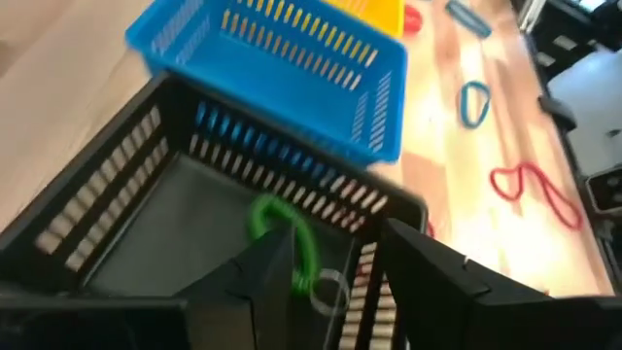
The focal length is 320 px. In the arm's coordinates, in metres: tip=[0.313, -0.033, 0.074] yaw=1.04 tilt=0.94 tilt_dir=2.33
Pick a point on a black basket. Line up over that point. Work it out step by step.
Black basket: at (150, 195)
Where the gripper would land: (277, 284)
Gap right in the picture ≈ -0.077 m
Gap up in the picture ≈ 0.041 m
Picture right, in the arm's axes = (cos(yaw), sin(yaw)) = (cos(1.04), sin(1.04)) = (0.506, 0.862)
Picture up, in the arm's axes = (-sin(yaw), cos(yaw)) = (-0.862, 0.506)
Move = gap right * picture right + gap up * picture up = -0.077 * (0.506, 0.862) + 0.041 * (-0.862, 0.506) = (-0.074, -0.046) m
Target = tip + move = (0.313, -0.033) + (-0.074, -0.046) = (0.239, -0.079) m
Distance to move = sqrt((-0.074)^2 + (-0.046)^2) = 0.087 m
Lined up before the move (within 0.02 m)? 0.087 >= 0.02, so no
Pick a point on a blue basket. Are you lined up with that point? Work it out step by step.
Blue basket: at (288, 54)
Where the gripper would land: (277, 284)
Gap right in the picture ≈ -0.007 m (measured in the arm's xy plane; from this camera angle, the point appears right of the landing spot)
Gap up in the picture ≈ 0.178 m
Picture right, in the arm's axes = (cos(yaw), sin(yaw)) = (cos(1.04), sin(1.04)) = (0.506, 0.862)
Picture up, in the arm's axes = (-sin(yaw), cos(yaw)) = (-0.862, 0.506)
Move = gap right * picture right + gap up * picture up = -0.007 * (0.506, 0.862) + 0.178 * (-0.862, 0.506) = (-0.157, 0.084) m
Target = tip + move = (0.313, -0.033) + (-0.157, 0.084) = (0.156, 0.051) m
Distance to move = sqrt((-0.157)^2 + 0.084^2) = 0.178 m
Lined up (within 0.02 m)? 0.178 >= 0.02, so no
